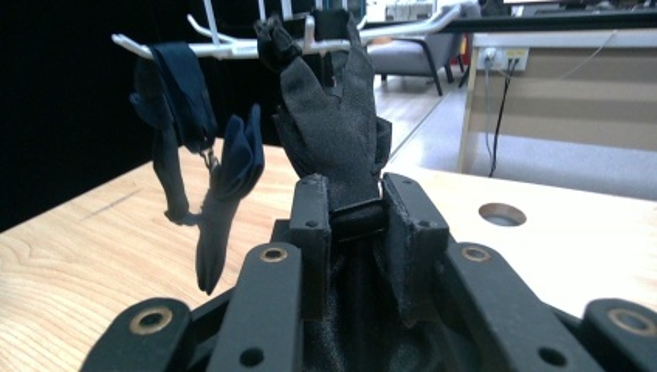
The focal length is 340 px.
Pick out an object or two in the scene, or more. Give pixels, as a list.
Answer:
- black bow tie (337, 130)

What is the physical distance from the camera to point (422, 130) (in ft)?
7.516

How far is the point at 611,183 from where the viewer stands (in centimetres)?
153.2

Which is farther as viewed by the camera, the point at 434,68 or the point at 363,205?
the point at 434,68

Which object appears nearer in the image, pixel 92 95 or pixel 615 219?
pixel 615 219

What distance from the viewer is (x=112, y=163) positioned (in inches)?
40.89

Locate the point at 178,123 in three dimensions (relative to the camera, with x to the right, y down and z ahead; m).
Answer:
(-0.072, -0.030, 0.163)

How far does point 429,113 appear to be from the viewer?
8.427 ft

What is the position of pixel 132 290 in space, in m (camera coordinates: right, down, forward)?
(-0.183, 0.099, 0.314)

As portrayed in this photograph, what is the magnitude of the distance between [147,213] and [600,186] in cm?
182.5

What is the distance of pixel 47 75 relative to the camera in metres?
0.868

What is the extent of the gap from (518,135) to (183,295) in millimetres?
1391

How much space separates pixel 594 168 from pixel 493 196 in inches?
66.32

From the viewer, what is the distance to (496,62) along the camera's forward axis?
1.243 metres

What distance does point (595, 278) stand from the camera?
0.287 meters

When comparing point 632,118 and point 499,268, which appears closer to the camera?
point 499,268

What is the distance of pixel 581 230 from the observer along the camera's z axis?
34.1 cm

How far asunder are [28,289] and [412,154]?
1860 millimetres
